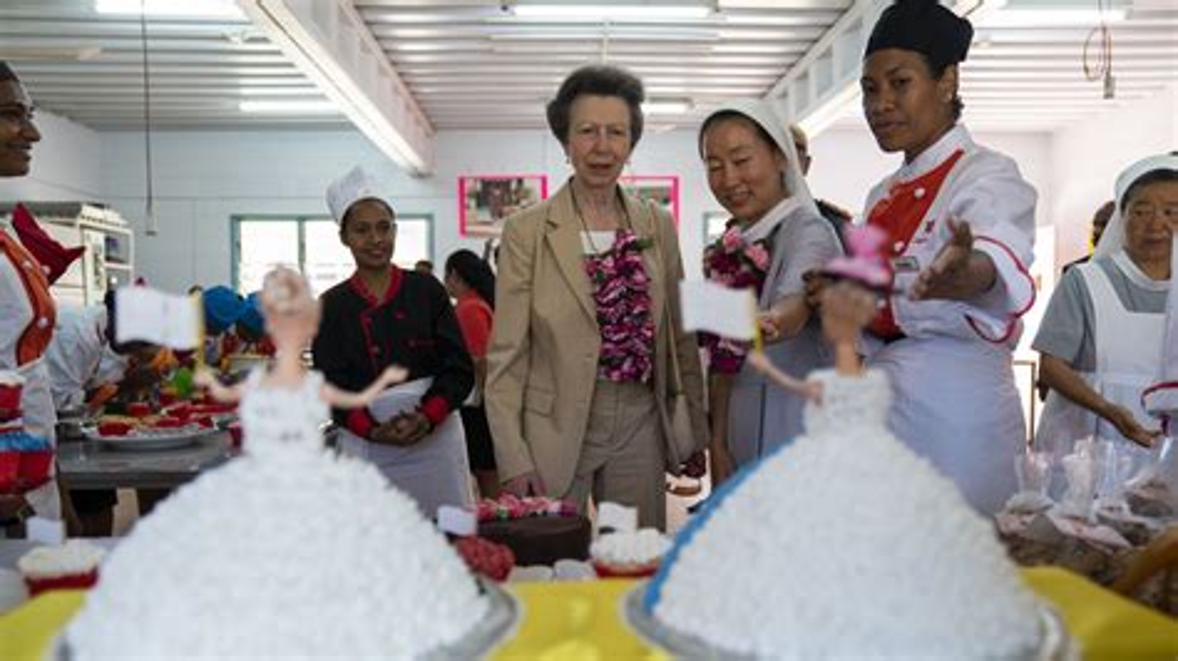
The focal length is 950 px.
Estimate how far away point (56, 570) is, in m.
1.271
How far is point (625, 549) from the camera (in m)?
1.322
